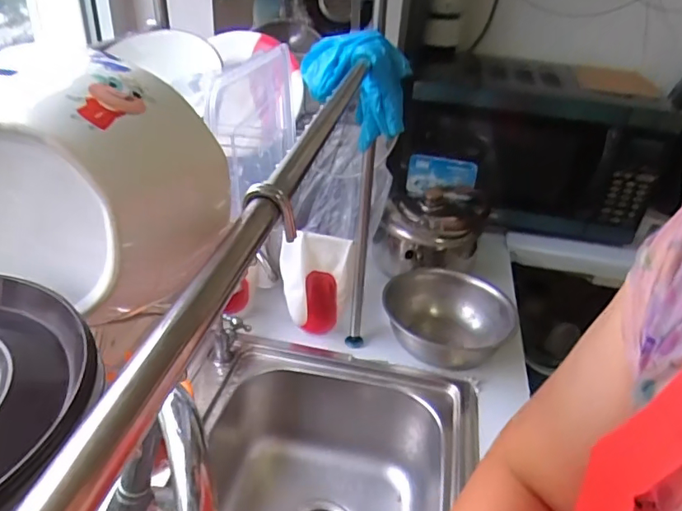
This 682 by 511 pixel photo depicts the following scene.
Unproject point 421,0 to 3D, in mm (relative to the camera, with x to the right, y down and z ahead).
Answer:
(165, -524, 1066)

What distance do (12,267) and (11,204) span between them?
2.7cm

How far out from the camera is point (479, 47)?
117.6cm

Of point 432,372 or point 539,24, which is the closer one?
point 432,372

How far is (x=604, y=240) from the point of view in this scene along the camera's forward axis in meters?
1.066

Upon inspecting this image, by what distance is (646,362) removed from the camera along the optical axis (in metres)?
0.289

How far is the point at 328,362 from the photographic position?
2.612ft

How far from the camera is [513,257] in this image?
42.61 inches

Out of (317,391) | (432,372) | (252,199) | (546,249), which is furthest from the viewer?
(546,249)

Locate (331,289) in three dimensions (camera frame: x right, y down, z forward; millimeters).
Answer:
(-14, 52, 784)

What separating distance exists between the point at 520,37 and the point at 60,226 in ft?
4.130

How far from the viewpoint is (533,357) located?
1215mm

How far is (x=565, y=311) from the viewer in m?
1.215

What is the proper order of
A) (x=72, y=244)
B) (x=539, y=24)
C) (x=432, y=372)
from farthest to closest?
(x=539, y=24), (x=432, y=372), (x=72, y=244)

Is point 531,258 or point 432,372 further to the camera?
point 531,258

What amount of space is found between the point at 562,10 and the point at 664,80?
0.287m

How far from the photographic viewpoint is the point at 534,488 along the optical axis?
38.7cm

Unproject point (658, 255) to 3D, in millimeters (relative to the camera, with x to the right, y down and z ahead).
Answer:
(182, 0, 298)

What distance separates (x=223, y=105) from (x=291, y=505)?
1.954 ft

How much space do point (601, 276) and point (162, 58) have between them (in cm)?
95.3

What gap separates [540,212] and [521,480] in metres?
0.747

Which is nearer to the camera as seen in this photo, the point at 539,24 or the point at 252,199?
the point at 252,199

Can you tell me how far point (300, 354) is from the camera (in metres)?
0.801
